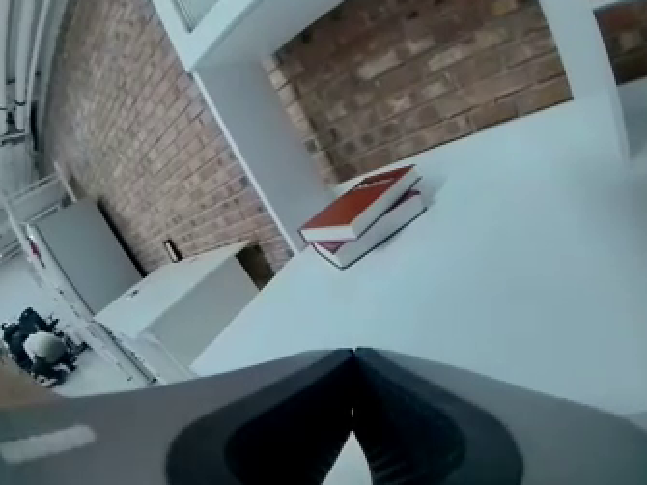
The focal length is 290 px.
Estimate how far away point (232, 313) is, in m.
1.068
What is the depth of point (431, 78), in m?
0.673
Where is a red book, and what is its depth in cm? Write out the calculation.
Position in the image: (379, 192)
Endpoints: (318, 240), (413, 166)
Apparent span = sqrt((413 - 318)^2 + (240 - 166)^2) = 120 px
True span ≈ 25.1 cm
Depth = focal length * true span / apparent span = 290 * 25.1 / 120 = 60.7 cm
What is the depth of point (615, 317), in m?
0.199
